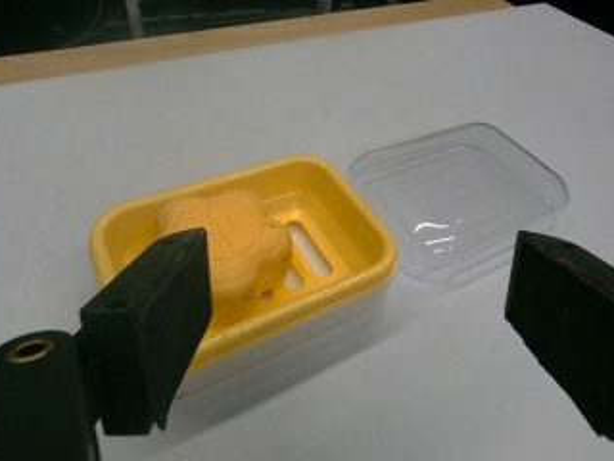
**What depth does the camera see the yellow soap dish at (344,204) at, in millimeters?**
~223 millimeters

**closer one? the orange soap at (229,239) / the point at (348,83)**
the orange soap at (229,239)

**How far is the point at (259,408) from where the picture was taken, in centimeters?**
~18.0 centimeters

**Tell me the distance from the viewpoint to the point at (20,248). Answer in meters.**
~0.225 meters

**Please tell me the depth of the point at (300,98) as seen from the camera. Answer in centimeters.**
~34.3 centimeters

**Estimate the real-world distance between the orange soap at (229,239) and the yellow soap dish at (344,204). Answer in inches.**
~2.8 inches

